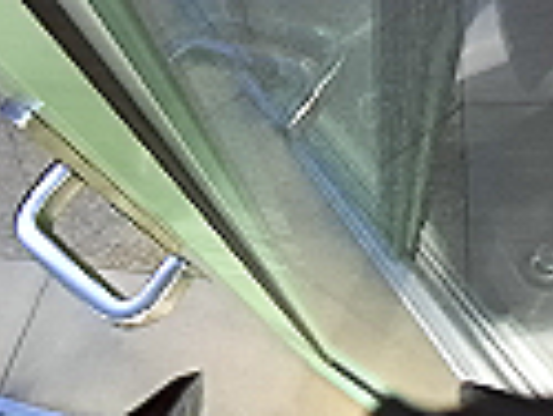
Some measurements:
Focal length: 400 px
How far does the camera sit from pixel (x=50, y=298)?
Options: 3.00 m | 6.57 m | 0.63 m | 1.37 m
1.37 m
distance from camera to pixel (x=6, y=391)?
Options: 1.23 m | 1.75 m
1.23 m
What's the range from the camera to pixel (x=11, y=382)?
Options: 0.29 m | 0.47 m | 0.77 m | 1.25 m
1.25 m
